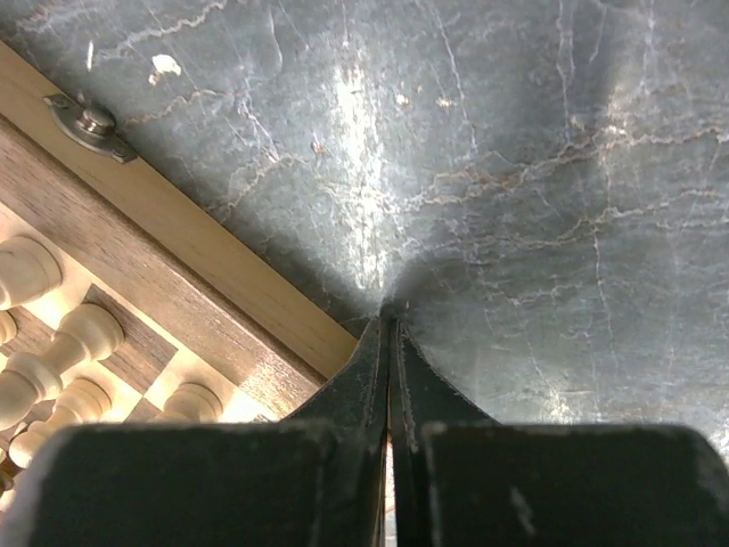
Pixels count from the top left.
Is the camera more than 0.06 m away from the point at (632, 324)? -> Yes.
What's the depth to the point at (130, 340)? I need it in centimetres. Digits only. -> 14.9
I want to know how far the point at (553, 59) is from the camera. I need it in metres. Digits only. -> 0.103
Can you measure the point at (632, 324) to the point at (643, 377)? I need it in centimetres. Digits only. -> 1.9
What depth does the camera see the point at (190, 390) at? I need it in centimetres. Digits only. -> 15.0
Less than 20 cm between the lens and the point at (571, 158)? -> Yes.
